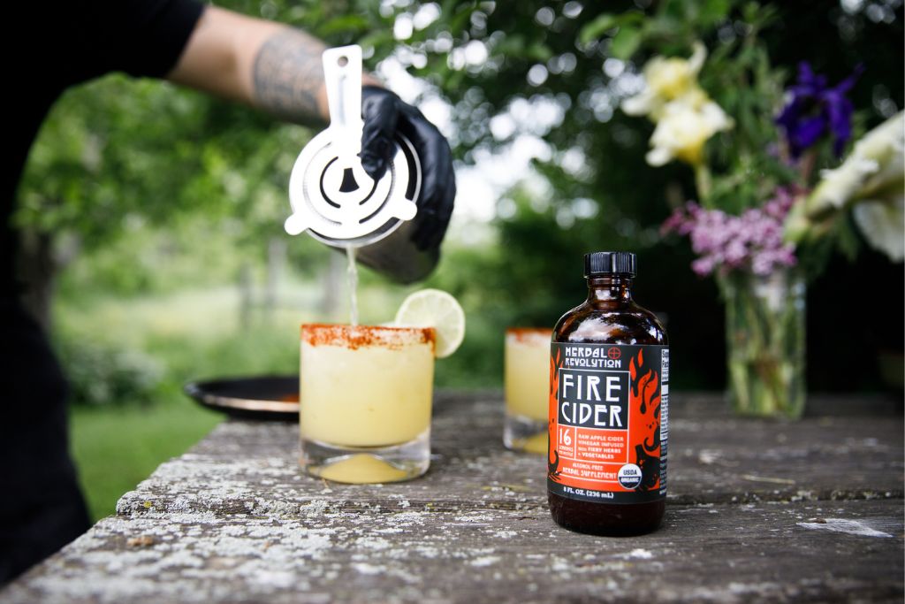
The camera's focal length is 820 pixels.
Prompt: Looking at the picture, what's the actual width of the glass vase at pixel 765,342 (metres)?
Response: I'd estimate 0.074 meters.

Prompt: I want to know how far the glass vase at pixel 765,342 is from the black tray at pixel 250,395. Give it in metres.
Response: Close to 0.486 meters.

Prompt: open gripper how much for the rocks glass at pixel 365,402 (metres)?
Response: The rocks glass at pixel 365,402: about 0.080 meters.

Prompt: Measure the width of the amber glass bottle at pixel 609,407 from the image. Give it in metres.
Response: 0.060 meters or so.

